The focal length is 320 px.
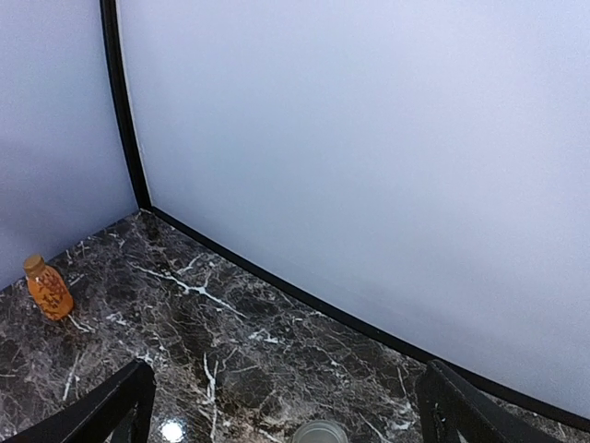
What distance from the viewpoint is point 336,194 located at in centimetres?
40.6

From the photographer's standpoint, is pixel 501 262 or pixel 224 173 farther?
pixel 224 173

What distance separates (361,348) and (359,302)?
0.241 feet

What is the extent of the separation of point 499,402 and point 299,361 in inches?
11.51

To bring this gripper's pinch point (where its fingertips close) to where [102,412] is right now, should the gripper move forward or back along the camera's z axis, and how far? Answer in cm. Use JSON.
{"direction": "back", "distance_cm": 3.2}

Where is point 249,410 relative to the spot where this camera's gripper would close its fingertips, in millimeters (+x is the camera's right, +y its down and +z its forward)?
(-46, 181, 251)

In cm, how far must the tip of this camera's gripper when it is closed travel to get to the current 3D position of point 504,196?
29.3

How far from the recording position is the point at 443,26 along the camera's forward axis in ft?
0.765

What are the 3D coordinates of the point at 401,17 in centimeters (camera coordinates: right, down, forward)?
(11.4, -20.3, 25.3)

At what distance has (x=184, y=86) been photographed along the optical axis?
50.4 centimetres

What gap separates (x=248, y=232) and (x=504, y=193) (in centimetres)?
42.1

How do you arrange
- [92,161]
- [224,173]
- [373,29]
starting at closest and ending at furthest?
[373,29], [224,173], [92,161]

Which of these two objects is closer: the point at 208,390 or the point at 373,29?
the point at 373,29

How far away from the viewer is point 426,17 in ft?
0.783

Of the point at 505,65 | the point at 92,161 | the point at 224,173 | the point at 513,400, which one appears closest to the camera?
the point at 505,65

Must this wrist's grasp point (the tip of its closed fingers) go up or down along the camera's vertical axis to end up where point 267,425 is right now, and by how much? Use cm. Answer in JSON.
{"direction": "down", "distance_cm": 19.3}

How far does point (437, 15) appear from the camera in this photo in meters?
0.231

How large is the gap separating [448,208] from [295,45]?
0.854 feet

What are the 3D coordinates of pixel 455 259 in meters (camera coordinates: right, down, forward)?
(0.198, 0.044, 0.332)

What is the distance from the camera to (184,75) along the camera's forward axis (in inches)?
19.30

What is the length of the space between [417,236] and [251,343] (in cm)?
27.1

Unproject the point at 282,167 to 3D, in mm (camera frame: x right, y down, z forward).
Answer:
(-5, -78, 445)

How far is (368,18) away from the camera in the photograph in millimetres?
275

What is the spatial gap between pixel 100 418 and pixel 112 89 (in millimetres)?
768

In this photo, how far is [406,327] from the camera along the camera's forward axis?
0.423 m

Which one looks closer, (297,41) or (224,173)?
(297,41)

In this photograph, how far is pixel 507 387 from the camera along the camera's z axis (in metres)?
0.340
